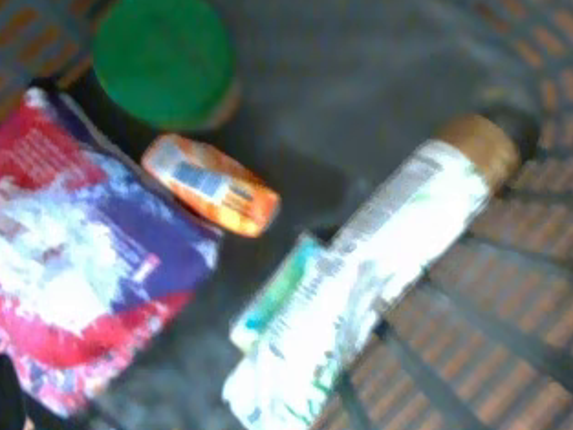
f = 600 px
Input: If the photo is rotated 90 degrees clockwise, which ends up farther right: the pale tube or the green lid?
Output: The green lid.
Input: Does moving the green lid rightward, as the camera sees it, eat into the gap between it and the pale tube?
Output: Yes.
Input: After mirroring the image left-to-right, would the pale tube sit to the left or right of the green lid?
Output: Left.
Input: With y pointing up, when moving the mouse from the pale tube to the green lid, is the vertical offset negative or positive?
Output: Positive.
